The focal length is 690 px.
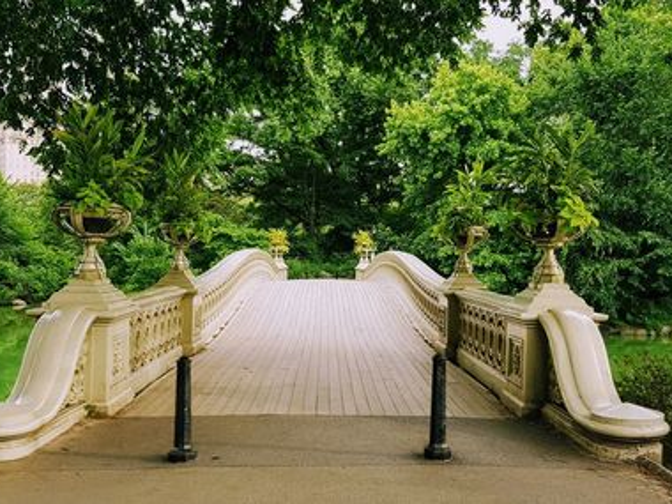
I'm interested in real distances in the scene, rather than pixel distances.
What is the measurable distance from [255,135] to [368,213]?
25.0 feet

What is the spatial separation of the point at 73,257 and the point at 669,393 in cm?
3021

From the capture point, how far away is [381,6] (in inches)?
307

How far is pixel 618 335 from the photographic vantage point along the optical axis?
2718 cm

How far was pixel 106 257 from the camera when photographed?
30.3 metres

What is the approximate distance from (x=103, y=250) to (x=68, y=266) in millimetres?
4287

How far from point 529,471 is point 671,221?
23744 millimetres

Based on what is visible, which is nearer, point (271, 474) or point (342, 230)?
point (271, 474)

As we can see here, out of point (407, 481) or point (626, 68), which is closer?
point (407, 481)

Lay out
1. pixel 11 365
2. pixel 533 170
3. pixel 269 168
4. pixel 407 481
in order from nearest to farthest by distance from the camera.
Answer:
pixel 407 481
pixel 533 170
pixel 11 365
pixel 269 168

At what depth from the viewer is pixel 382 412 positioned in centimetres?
649

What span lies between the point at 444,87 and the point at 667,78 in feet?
25.7

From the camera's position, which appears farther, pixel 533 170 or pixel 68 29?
pixel 68 29

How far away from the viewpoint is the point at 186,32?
8857 millimetres

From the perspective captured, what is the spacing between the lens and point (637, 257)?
2623 centimetres

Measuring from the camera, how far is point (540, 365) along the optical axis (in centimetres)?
637

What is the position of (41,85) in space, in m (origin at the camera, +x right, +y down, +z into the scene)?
(-3.59, -2.03, 8.44)

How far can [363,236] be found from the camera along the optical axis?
3023cm

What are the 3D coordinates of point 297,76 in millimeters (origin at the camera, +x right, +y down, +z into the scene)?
(-544, -2504, 9919)

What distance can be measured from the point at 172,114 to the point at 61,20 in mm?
1894

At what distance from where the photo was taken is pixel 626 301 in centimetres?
2758

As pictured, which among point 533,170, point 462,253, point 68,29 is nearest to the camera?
point 533,170

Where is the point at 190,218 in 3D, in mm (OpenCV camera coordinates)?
(-1975, -455, 9381)
